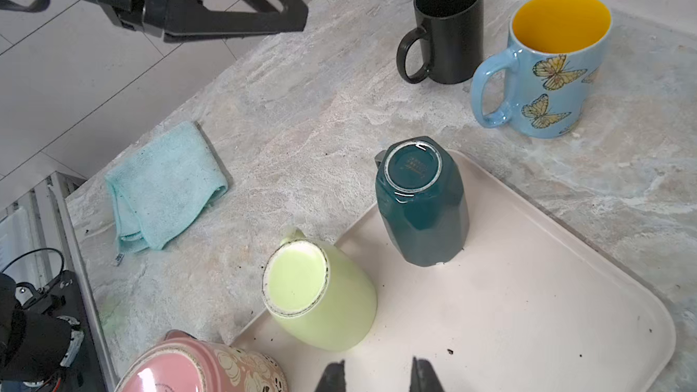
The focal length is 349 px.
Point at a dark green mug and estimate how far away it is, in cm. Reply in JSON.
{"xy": [420, 208], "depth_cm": 27.6}
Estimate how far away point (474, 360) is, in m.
0.306
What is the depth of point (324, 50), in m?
0.568
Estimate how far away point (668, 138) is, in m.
0.360
